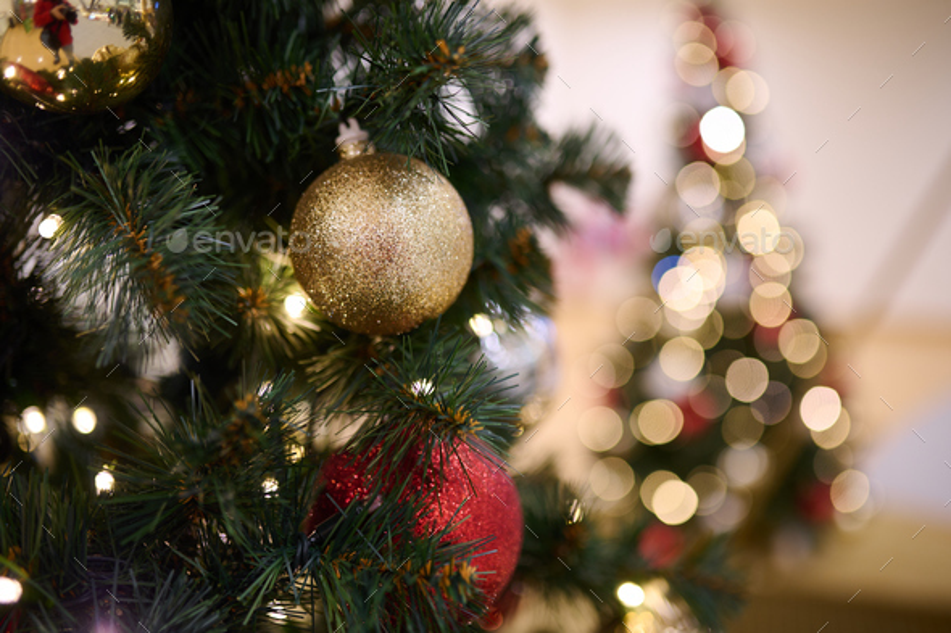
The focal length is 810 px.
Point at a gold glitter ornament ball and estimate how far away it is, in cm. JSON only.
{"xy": [381, 244], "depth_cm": 30.7}
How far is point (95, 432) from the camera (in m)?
0.37
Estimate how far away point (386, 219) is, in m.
0.31
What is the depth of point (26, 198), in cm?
31.8
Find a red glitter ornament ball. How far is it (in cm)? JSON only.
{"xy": [444, 503], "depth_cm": 30.6}
